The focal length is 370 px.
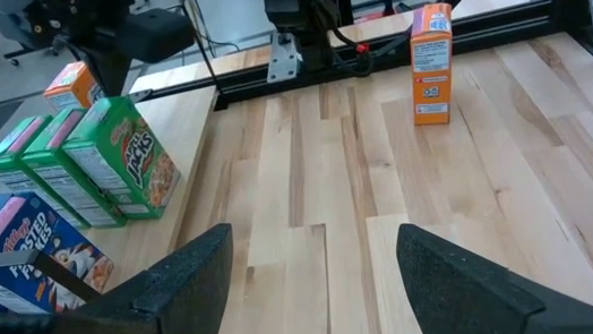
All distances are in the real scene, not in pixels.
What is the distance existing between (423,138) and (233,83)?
13.80 inches

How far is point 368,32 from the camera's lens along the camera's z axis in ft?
2.190

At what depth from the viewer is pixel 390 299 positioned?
0.331 meters

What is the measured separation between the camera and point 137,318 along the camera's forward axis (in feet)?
0.179

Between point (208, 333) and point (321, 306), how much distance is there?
0.279 meters

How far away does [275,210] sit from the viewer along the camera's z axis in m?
0.439

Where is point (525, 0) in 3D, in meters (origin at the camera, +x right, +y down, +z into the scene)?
(0.380, -0.276, 0.624)

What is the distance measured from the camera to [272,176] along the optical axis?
48.2cm

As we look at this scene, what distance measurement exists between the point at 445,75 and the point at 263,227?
270 mm

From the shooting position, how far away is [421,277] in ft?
0.299

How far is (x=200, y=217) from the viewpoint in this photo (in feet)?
1.506

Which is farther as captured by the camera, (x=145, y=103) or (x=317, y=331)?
(x=145, y=103)

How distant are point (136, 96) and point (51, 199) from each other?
34.9cm

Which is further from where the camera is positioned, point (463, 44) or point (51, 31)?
point (463, 44)

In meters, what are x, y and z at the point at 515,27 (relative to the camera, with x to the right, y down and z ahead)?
(0.325, -0.207, 0.557)

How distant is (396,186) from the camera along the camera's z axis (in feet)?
1.378

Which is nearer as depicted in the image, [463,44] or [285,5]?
[285,5]

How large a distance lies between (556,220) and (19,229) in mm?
467

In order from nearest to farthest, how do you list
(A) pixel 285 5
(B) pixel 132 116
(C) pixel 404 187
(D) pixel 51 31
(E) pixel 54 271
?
(E) pixel 54 271
(D) pixel 51 31
(B) pixel 132 116
(C) pixel 404 187
(A) pixel 285 5

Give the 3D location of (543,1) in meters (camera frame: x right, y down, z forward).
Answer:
(0.377, -0.252, 0.575)

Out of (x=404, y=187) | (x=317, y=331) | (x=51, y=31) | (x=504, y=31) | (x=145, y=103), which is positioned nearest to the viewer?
(x=51, y=31)

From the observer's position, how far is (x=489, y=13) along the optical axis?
599 millimetres

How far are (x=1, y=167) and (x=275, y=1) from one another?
0.385m
